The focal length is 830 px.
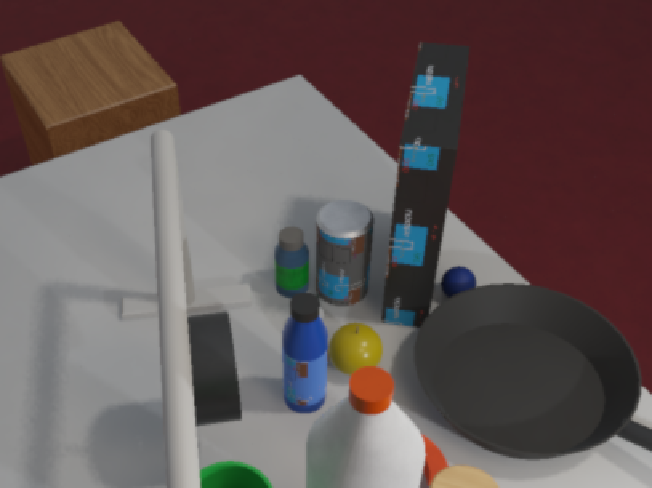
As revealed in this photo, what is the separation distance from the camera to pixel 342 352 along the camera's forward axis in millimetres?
919

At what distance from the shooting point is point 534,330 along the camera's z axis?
100.4 centimetres

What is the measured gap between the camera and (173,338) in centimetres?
64.8

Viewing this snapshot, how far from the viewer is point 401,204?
0.88m

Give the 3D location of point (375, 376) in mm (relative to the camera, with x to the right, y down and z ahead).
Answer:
(34, 90, 562)

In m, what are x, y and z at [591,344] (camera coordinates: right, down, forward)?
(0.303, 0.117, 0.972)

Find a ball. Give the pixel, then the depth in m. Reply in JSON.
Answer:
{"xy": [457, 280], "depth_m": 1.015}

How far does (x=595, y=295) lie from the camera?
2.16 metres

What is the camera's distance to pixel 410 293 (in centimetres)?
97.1

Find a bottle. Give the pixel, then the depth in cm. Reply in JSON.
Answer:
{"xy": [290, 263], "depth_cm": 99.9}

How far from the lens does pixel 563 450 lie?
0.88 meters

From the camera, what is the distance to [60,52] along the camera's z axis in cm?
198.4
